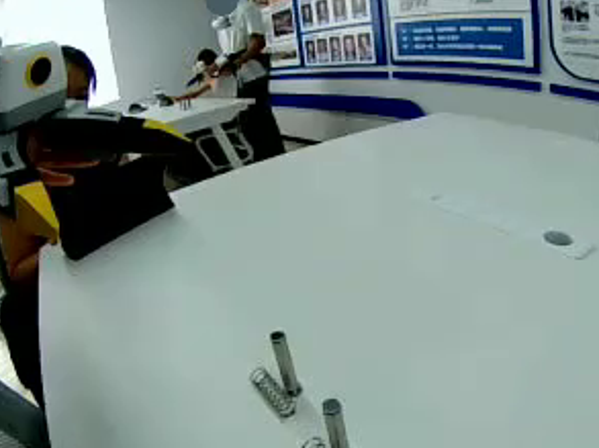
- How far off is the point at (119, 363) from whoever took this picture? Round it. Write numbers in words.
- Forty centimetres
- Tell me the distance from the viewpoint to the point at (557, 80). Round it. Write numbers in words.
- One hundred ninety-two centimetres
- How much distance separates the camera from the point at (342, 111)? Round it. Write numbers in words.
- Three hundred sixty-nine centimetres
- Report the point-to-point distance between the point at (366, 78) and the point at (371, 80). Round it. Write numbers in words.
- Five centimetres
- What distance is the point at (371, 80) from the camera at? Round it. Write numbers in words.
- Three hundred twenty-three centimetres
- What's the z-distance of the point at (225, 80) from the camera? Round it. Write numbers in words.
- Two hundred eighty-five centimetres
